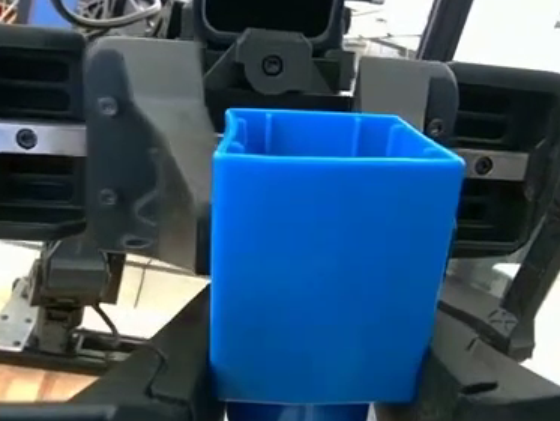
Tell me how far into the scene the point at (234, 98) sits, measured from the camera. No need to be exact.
151 mm.
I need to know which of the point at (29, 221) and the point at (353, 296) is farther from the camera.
The point at (29, 221).
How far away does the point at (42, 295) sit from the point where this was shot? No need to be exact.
556 mm.
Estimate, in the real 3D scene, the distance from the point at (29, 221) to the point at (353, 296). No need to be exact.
113 mm.
